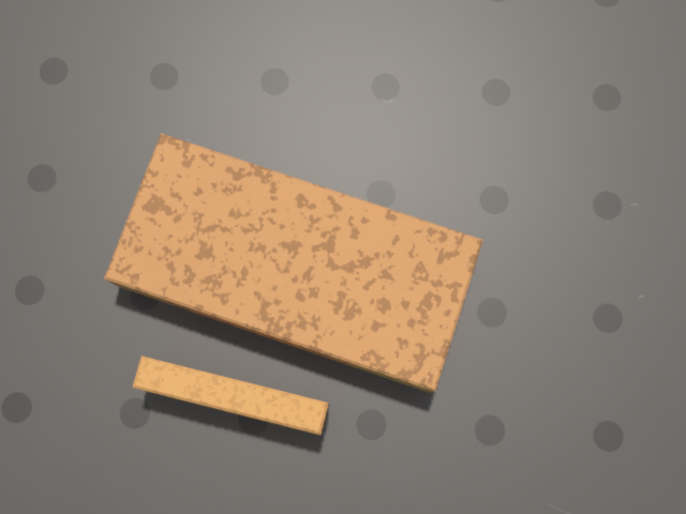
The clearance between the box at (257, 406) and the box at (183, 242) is 1.3cm.
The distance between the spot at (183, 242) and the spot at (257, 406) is 5.3cm.
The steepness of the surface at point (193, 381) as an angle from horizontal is 0°.
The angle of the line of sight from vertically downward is 10°.
